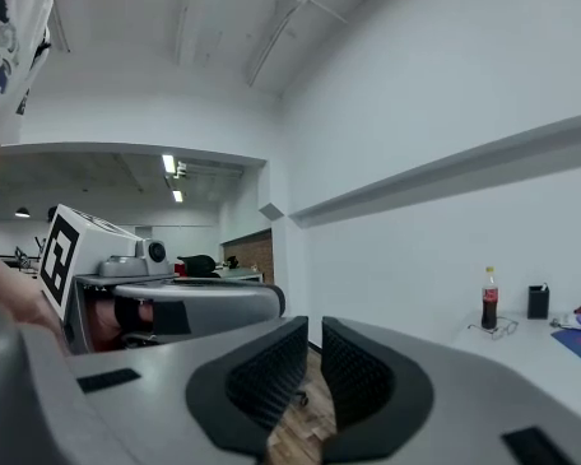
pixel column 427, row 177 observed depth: 36.3 inches.
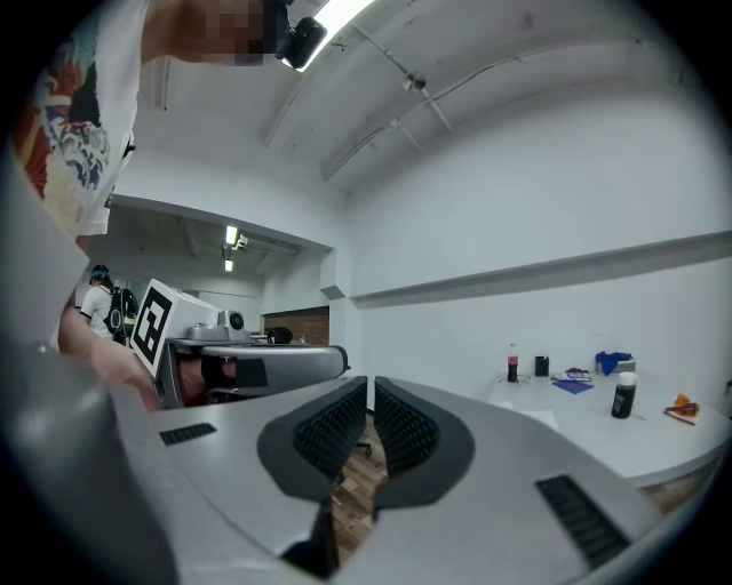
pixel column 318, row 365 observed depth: 4.4 inches.
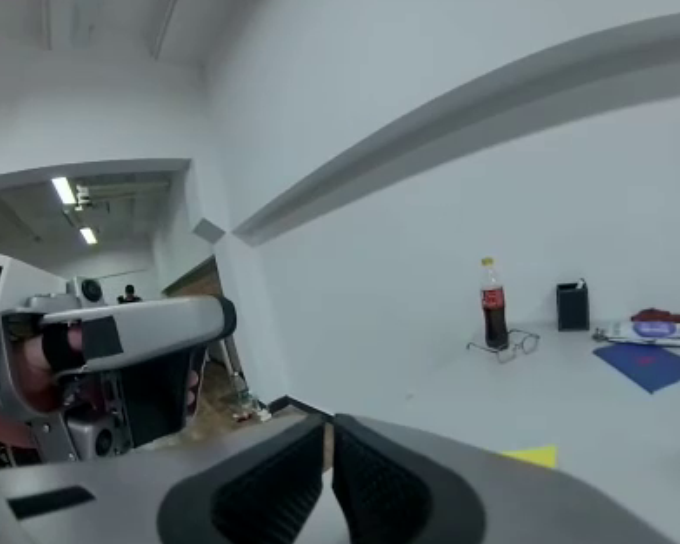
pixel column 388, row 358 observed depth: 49.2 inches.
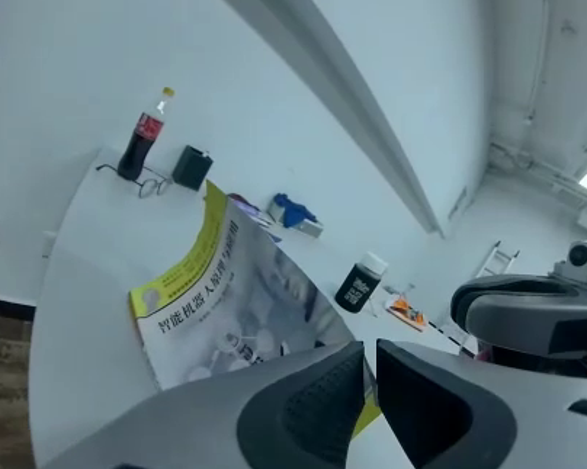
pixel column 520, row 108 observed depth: 56.8 inches.
